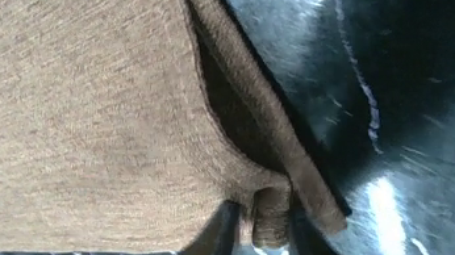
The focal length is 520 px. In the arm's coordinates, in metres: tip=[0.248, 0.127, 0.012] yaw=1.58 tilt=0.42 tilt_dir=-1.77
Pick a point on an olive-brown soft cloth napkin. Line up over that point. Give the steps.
Olive-brown soft cloth napkin: at (42, 40)
Going straight down, the gripper lands at: (262, 218)
Offset right in the picture ≈ -0.062 m
Offset up in the picture ≈ 0.046 m
Picture right, in the arm's axes = (cos(yaw), sin(yaw)) = (cos(1.58), sin(1.58)) = (-0.009, 1.000)
Picture up, in the arm's axes = (-sin(yaw), cos(yaw)) = (-1.000, -0.009)
Move = offset right * picture right + offset up * picture up = -0.062 * (-0.009, 1.000) + 0.046 * (-1.000, -0.009) = (-0.045, -0.062) m
New position = tip + move = (0.248, 0.127) + (-0.045, -0.062) = (0.203, 0.065) m
Distance to move = sqrt((-0.045)^2 + (-0.062)^2) = 0.077 m
Already lined up (within 0.02 m)? 0.077 >= 0.02, so no
